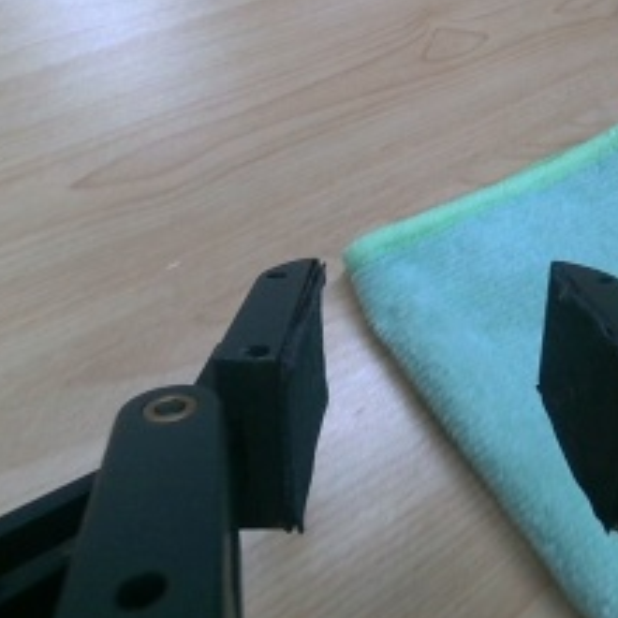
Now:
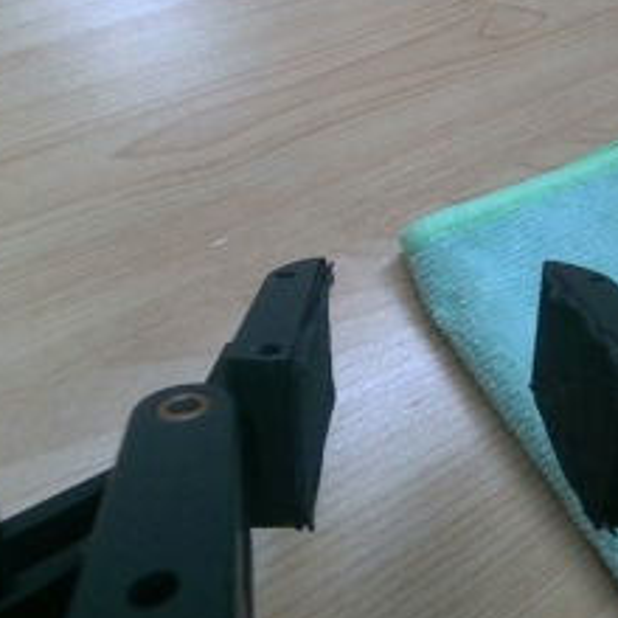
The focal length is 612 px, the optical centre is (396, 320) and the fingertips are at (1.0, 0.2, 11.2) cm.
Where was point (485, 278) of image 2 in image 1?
[422, 292]
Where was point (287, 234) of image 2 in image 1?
[237, 256]
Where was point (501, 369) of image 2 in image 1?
[436, 376]
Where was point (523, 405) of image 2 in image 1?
[457, 410]
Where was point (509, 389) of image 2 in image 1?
[444, 394]
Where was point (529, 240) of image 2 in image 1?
[464, 253]
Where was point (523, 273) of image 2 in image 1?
[459, 285]
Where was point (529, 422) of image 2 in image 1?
[462, 425]
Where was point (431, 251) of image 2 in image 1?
[370, 268]
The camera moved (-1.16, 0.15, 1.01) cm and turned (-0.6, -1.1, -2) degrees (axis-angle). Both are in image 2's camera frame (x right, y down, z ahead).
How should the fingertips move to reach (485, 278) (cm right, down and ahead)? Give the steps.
In image 1: (422, 292)
Lens distortion: small
Without the rotation = (422, 292) rotated by (0.6, 1.1, 2) degrees = (435, 287)
Disparity in x = 435 − 485 = -50 px
Pixels from centre = 435 − 396 = 39 px
Depth = (focal length × move right − pixels from centre × move ahead) ÷ disparity = (612 × (-1.16) − 39 × 1.01) ÷ (-50) = (-709.92 − 39.39) ÷ (-50) = -749.31 ÷ (-50) = 15.0 cm
Right of the camera = (x − centre x) × depth ÷ focal length = (485 − 396) × 15.0 ÷ 612 = 2.2 cm
Down from the camera = (y − centre y) × depth ÷ focal length = (278 − 320) × 15.0 ÷ 612 = -1.0 cm
From the fingertips = (right, down, depth) − fingertips = (2.2, -1.0, 15.0) − (1.0, 0.2, 11.2) = (1.2, -1.2, 3.8) cm
If I closed now, would that point be between the fingertips? no
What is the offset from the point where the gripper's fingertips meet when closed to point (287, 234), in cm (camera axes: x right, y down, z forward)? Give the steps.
In image 1: (237, 256)
Lens distortion: small
Without the rotation = (237, 256) rotated by (0.6, 1.1, 2) degrees = (252, 245)
Disparity in x = 252 − 287 = -35 px
Pixels from centre = 252 − 396 = -144 px
Depth = (focal length × move right − pixels from centre × move ahead) ÷ disparity = (612 × (-1.16) − (-144) × 1.01) ÷ (-35) = (-709.92 − (-145.44)) ÷ (-35) = -564.48 ÷ (-35) = 16.1 cm
Right of the camera = (x − centre x) × depth ÷ focal length = (287 − 396) × 16.1 ÷ 612 = -2.9 cm
Down from the camera = (y − centre y) × depth ÷ focal length = (234 − 320) × 16.1 ÷ 612 = -2.3 cm
From the fingertips = (right, down, depth) − fingertips = (-2.9, -2.3, 16.1) − (1.0, 0.2, 11.2) = (-3.9, -2.5, 4.9) cm
If I closed now, would that point be between the fingertips? no
